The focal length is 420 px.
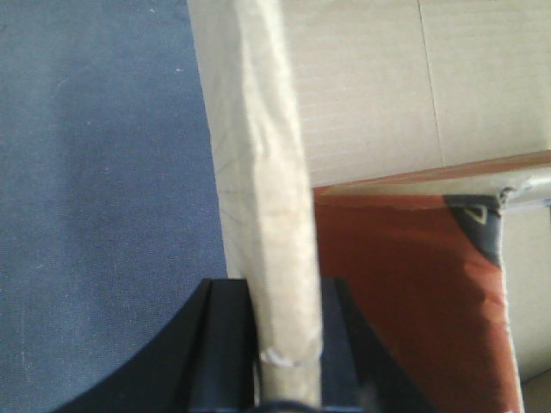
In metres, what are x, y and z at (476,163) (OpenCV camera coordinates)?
(0.136, -0.016, 0.276)

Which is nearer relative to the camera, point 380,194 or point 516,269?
point 380,194

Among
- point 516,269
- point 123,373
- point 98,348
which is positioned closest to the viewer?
point 123,373

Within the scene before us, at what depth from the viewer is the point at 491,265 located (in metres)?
0.117

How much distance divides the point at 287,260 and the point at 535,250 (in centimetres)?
25.9

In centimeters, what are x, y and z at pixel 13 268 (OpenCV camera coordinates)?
(-24.1, 7.7, 41.1)

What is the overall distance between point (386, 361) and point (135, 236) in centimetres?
40.3

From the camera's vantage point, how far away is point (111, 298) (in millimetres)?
419

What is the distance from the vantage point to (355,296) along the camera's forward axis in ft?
0.649

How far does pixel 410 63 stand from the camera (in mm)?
282

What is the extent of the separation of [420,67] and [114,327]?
0.350 metres

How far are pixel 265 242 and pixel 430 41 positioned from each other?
0.257 meters

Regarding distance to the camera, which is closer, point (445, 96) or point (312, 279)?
point (312, 279)

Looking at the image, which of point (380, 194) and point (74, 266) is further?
point (74, 266)

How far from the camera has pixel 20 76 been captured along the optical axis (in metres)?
0.499

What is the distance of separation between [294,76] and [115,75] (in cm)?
33.1

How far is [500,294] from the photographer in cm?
11.7

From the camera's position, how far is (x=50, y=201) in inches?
17.63

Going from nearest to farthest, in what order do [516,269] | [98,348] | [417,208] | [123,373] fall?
[123,373] → [417,208] → [516,269] → [98,348]

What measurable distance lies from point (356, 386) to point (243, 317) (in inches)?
1.11

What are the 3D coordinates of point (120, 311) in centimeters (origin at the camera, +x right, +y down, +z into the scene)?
(-14.0, 11.9, 41.7)

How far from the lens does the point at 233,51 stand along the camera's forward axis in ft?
0.291

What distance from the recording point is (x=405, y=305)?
0.543ft
